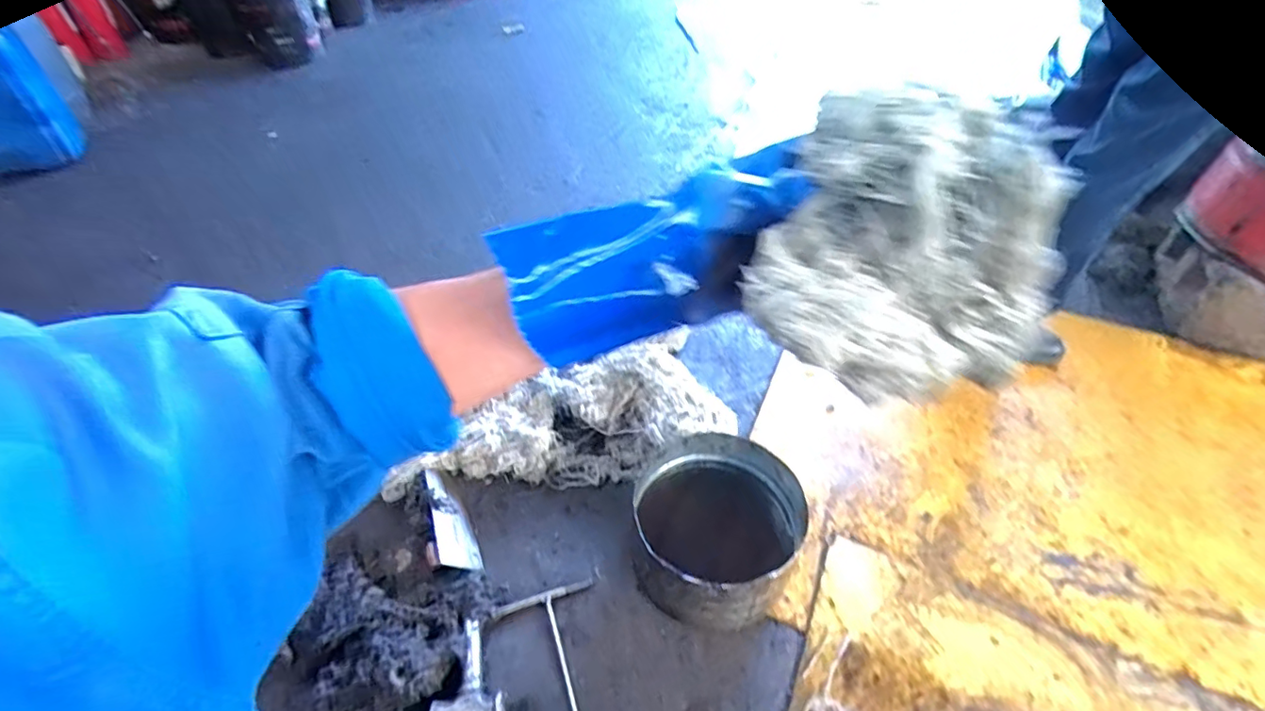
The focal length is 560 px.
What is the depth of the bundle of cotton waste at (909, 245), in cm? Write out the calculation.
Edges: (742, 270), (1062, 270)
Physical size: about 14.4 cm
Apparent size = 1062 - 742 = 320 px
Distance from the camera = focal length * physical size / apparent size = 560 * 14.4 / 320 = 25.2 cm
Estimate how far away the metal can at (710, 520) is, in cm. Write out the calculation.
Edges: (720, 433), (720, 630)
Physical size: about 30.7 cm
Apparent size = 630 - 433 = 197 px
Distance from the camera = focal length * physical size / apparent size = 560 * 30.7 / 197 = 87.3 cm
